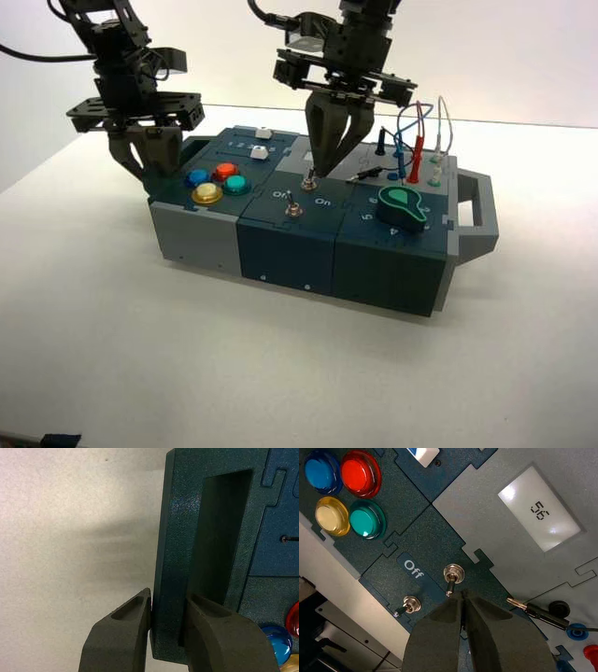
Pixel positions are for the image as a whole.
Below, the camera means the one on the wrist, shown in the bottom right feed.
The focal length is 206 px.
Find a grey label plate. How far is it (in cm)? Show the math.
Position in the image: (539, 508)
Edges: (514, 479), (562, 541)
Apparent span = √((562 − 514)² + (541 − 479)²) = 78 px
Physical span ≈ 5.2 cm
Depth = focal length × physical span / apparent span = 206 × 5.2 / 78 = 13.7 cm
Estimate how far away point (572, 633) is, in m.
0.160
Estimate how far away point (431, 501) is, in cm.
15.0
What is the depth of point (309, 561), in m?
0.333
